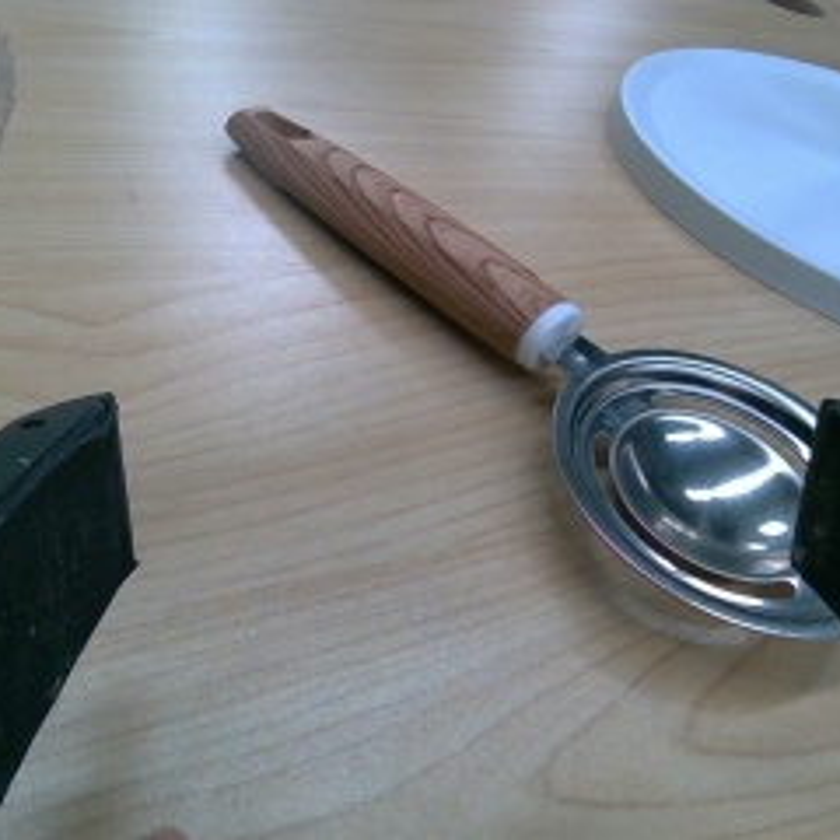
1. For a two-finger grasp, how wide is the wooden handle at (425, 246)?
~19 millimetres
